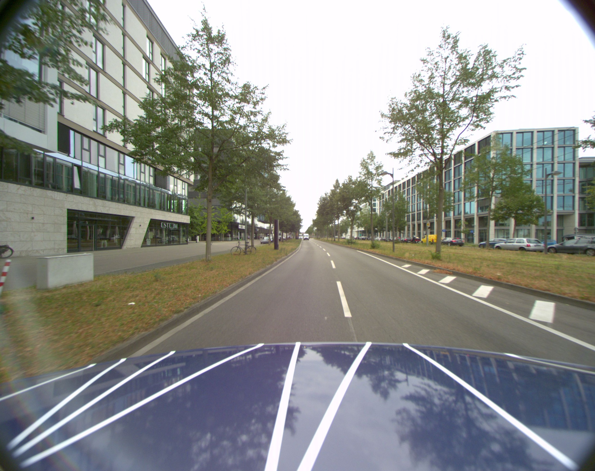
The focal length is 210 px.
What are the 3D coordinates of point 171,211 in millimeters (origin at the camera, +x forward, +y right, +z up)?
(28754, -17543, 3600)

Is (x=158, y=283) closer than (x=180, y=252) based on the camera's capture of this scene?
Yes

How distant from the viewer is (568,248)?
18.4 m

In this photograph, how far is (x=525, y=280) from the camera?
6593mm

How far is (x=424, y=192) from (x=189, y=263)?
30.3 meters

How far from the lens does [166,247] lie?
25.7m

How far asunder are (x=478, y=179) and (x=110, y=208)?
113 feet

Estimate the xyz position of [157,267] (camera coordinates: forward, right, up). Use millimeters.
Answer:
(11189, -7574, -1558)

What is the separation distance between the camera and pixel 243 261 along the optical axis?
39.3 feet

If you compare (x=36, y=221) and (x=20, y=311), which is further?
(x=36, y=221)

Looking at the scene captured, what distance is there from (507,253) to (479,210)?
4329 cm

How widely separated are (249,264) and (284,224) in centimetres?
3116

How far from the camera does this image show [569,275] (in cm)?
745

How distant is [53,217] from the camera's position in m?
15.0

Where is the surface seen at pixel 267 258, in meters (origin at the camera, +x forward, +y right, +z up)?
(13.60, -2.02, -1.33)

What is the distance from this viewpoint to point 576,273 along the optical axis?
7906mm

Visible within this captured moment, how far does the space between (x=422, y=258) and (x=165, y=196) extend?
99.6 feet

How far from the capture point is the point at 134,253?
17.5 metres

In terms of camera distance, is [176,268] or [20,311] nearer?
[20,311]

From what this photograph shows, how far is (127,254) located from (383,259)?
63.7ft

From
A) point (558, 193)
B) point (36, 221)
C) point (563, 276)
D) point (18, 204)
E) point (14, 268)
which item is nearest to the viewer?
point (563, 276)

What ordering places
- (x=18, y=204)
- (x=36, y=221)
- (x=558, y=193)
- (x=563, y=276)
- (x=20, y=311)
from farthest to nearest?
1. (x=558, y=193)
2. (x=36, y=221)
3. (x=18, y=204)
4. (x=563, y=276)
5. (x=20, y=311)

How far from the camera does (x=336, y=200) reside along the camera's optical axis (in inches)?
1250
